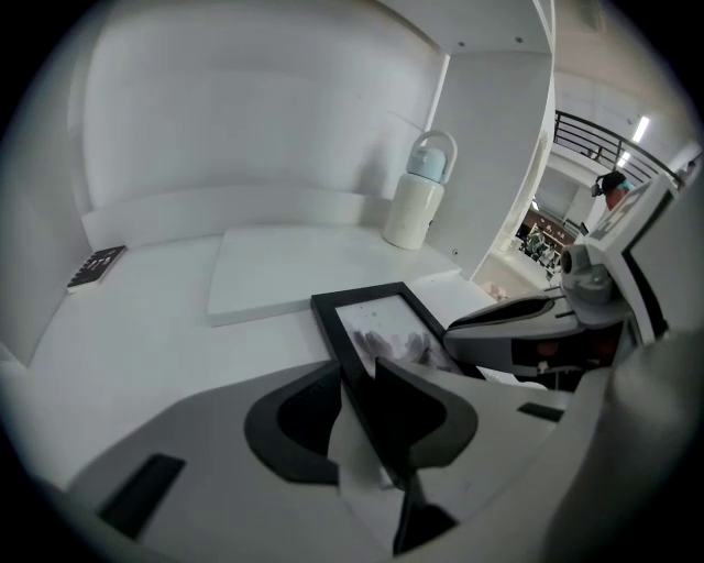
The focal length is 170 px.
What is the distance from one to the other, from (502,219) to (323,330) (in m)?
0.33

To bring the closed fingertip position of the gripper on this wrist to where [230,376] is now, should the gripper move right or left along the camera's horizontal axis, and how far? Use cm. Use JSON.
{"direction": "left", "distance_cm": 9.5}

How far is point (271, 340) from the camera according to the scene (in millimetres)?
120

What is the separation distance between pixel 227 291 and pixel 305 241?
0.438 ft

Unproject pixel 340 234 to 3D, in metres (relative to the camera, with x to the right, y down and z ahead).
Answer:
(-0.027, -0.081, 0.282)

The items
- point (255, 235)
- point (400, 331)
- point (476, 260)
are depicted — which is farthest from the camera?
point (476, 260)

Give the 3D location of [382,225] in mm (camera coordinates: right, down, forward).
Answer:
(62, -132, 380)

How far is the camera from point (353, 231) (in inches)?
12.16

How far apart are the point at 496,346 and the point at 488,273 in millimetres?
791

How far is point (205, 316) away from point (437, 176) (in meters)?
0.35

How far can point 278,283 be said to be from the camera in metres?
0.16

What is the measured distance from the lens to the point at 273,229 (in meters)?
0.24

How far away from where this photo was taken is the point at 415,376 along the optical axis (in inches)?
2.79

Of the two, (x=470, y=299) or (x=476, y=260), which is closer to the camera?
(x=470, y=299)

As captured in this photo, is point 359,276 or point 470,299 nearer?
point 359,276

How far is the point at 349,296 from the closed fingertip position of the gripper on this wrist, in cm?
6.3

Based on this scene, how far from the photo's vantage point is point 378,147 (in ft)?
0.97

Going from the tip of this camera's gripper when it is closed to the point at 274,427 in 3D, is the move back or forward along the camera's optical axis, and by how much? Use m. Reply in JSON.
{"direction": "back", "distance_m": 0.071}

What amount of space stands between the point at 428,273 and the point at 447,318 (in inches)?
3.27

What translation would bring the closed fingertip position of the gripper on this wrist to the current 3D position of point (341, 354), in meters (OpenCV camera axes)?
(-0.019, 0.001, 0.006)

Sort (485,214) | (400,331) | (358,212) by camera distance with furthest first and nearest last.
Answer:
(358,212)
(485,214)
(400,331)

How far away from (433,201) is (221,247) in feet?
1.07

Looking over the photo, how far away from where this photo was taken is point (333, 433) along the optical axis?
86 millimetres

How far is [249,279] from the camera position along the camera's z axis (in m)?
0.15

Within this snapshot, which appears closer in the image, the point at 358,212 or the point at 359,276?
the point at 359,276

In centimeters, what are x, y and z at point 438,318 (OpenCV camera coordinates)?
(10.2, 4.6, 19.2)

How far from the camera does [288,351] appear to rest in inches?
4.62
